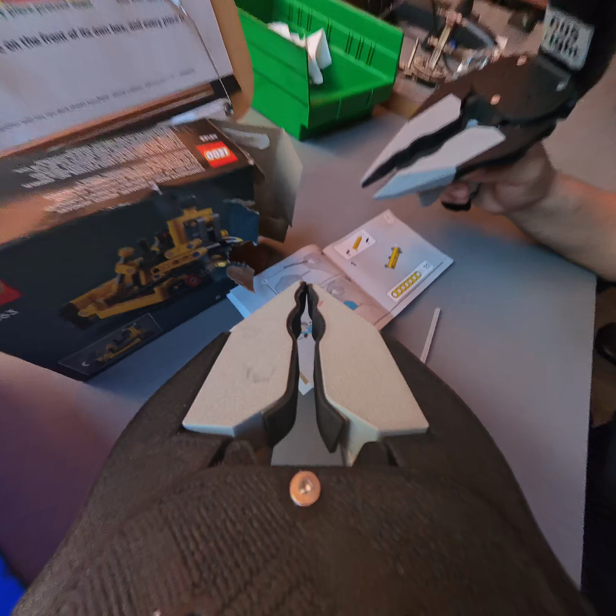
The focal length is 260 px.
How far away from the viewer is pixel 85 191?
105mm

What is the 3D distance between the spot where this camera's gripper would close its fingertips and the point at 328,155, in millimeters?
301

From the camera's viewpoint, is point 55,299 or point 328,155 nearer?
point 55,299

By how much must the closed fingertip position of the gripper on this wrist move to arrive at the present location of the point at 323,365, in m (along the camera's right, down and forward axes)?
(0.005, 0.033, -0.071)

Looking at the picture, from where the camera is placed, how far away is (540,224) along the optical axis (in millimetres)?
303

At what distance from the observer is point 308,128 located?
0.348m

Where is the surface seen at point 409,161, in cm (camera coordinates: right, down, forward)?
(9.2, -13.3, 23.5)

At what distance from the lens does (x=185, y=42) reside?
0.226 meters

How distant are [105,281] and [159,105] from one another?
0.182 meters

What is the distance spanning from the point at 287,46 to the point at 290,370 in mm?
387

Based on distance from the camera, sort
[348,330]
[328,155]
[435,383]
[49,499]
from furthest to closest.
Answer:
[328,155], [49,499], [348,330], [435,383]

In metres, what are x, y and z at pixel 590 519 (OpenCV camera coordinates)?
(0.227, 0.170, 0.208)

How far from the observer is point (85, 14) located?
17.5 centimetres

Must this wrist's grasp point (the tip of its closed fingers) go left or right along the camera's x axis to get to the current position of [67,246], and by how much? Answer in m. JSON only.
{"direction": "left", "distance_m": 0.098}

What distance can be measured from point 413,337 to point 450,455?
0.641 ft

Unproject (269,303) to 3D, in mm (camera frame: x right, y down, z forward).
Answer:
(-17, -2, 111)

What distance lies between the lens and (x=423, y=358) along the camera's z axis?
230 millimetres

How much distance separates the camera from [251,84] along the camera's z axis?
290mm

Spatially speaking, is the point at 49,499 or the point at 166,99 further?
the point at 166,99

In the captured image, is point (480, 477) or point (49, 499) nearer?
point (480, 477)

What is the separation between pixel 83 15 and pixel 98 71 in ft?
0.097

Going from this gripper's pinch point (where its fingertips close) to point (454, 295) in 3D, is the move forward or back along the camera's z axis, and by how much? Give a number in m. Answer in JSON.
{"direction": "forward", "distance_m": 0.125}

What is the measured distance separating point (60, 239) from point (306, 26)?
23.57 inches

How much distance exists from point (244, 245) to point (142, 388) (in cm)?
14.9

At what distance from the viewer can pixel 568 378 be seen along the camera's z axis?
248mm

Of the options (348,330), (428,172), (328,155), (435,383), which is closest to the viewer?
(435,383)

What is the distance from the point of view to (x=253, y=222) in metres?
0.152
